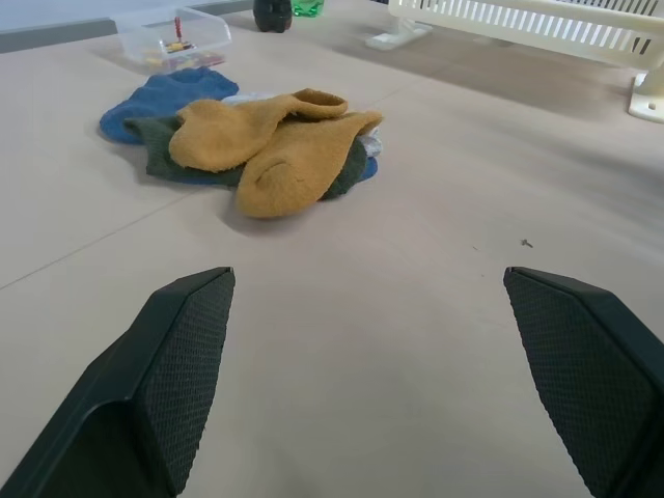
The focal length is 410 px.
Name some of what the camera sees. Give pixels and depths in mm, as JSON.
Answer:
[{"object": "top mustard sock", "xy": [220, 137], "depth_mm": 300}]

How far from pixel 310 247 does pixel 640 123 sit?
1.414 feet

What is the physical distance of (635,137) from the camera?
0.42m

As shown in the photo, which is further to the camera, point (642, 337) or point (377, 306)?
point (377, 306)

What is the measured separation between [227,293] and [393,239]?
0.599 feet

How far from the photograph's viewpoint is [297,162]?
0.27 meters

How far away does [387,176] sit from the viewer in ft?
1.08

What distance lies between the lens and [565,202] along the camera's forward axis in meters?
0.31

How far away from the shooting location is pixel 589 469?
6.9 cm

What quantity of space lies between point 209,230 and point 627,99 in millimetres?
536

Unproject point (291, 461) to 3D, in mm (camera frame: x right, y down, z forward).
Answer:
(-16, 82, 157)

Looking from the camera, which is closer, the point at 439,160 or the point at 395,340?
the point at 395,340

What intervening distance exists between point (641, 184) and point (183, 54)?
1.565 feet

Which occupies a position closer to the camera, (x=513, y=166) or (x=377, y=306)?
(x=377, y=306)

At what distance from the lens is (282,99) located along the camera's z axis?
0.32m

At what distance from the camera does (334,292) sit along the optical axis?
0.747 feet

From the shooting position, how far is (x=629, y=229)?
0.29 meters

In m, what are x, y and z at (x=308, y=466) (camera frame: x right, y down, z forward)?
(-0.009, 0.083, 0.156)
